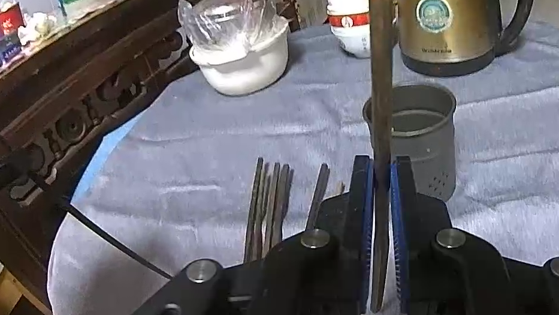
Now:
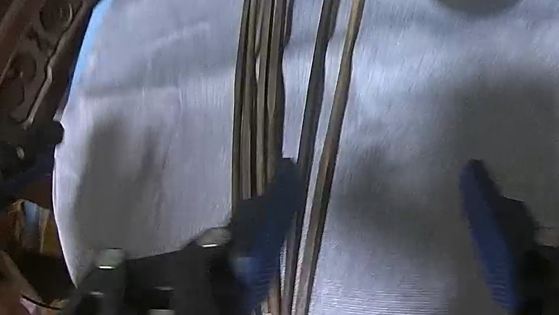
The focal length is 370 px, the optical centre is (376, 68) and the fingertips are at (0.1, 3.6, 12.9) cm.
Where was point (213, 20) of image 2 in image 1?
[224, 186]
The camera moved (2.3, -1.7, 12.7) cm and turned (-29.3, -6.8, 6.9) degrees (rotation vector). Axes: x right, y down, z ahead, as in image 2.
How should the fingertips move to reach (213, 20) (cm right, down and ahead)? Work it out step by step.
Match in image 1: (224, 186)
Lens distortion: significant, but it mostly cancels in the depth
With the camera's turn undone = (224, 186) rotated by (29.3, 6.8, -6.9) degrees = (281, 5)
Parallax in x = 281 − 213 = 68 px
Pixels from centre = 281 − 376 = -95 px
Depth = (focal length × move right − pixels from centre × move ahead) / parallax = (370 × 2.3 − (-95) × 12.7) / 68 = (851 − (-1206.5)) / 68 = 2057.5 / 68 = 30.3 cm
Right of the camera ≈ -14.4 cm
Down from the camera ≈ -4.3 cm
Offset = (right, down, depth) − fingertips = (-14.4, -4.3, 30.3) − (0.1, 3.6, 12.9) = (-14.5, -7.9, 17.4) cm
Between the fingers? no
